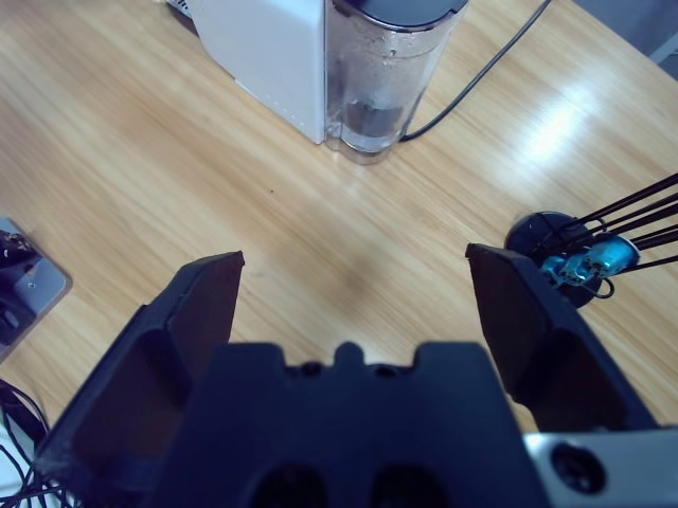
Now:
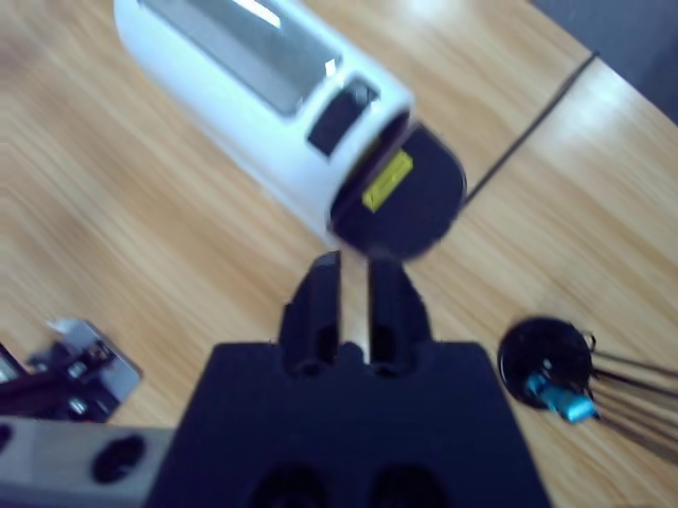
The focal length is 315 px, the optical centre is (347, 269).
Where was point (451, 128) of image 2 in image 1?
hidden
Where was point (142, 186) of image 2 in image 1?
[100, 75]
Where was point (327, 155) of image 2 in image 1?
out of view
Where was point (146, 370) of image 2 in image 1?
[75, 275]
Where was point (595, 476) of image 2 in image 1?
hidden
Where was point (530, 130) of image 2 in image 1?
[511, 43]
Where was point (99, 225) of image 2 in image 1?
[43, 115]
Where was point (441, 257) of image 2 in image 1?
[434, 154]
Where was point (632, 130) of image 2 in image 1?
[603, 52]
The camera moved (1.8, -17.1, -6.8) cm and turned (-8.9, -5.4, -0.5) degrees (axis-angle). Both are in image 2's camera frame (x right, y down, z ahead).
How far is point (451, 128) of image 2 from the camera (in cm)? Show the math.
In image 1: hidden, so can't triangulate
Depth by eye ≈ 40.2 cm
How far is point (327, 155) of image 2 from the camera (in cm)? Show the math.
In image 1: out of view, so can't triangulate
Depth by eye ≈ 18.3 cm
